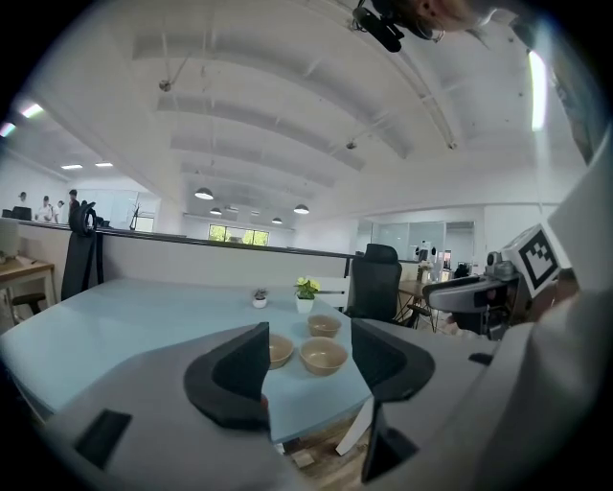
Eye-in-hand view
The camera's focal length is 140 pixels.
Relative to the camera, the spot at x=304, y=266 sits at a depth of 1.0 meters.
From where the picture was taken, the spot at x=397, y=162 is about 3.0 meters away.
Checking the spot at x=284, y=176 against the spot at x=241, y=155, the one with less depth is the spot at x=241, y=155.
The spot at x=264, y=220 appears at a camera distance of 5.6 meters.
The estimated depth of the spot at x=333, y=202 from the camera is 4.9 meters.
